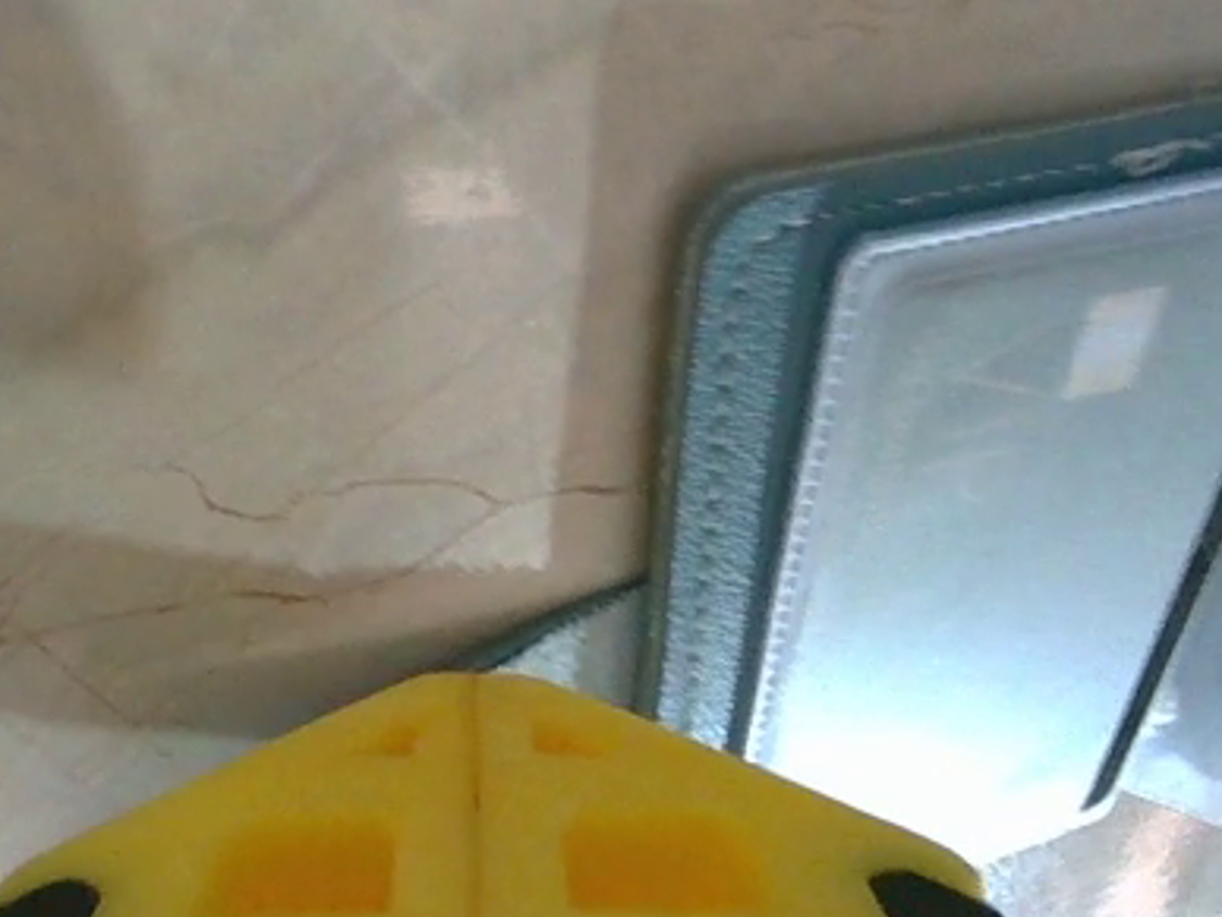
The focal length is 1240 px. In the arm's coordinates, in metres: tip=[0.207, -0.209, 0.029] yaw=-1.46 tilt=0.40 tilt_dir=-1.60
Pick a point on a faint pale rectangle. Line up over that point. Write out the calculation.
Faint pale rectangle: at (1119, 332)
Where the gripper would land: (408, 613)
Error right in the image ≈ 0.062 m
Error up in the image ≈ 0.019 m
Image right, in the arm's axes = (cos(yaw), sin(yaw)) = (cos(-1.46), sin(-1.46)) = (0.111, -0.994)
Image up, in the arm's axes = (-sin(yaw), cos(yaw)) = (0.994, 0.111)
Move = error right * image right + error up * image up = 0.062 * (0.111, -0.994) + 0.019 * (0.994, 0.111) = (0.026, -0.060) m
Goal = tip + move = (0.207, -0.209) + (0.026, -0.060) = (0.233, -0.269) m
Distance to move = sqrt(0.026^2 + (-0.060)^2) = 0.065 m
Lined up to begin with (within 0.02 m)? 0.065 >= 0.02, so no
